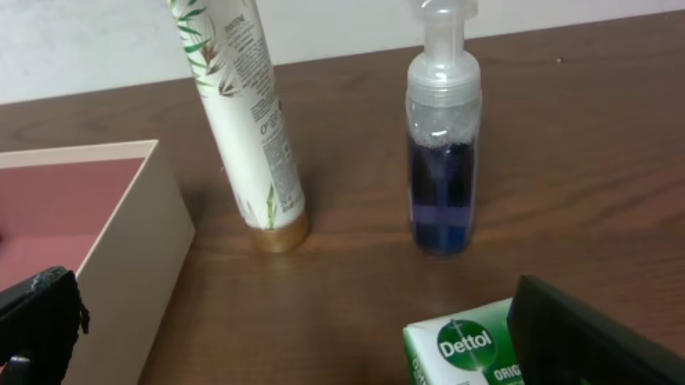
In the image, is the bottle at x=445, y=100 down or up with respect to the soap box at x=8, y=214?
Up.
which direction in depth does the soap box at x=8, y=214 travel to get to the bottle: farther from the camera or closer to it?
Closer.
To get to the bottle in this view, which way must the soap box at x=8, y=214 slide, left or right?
Right.
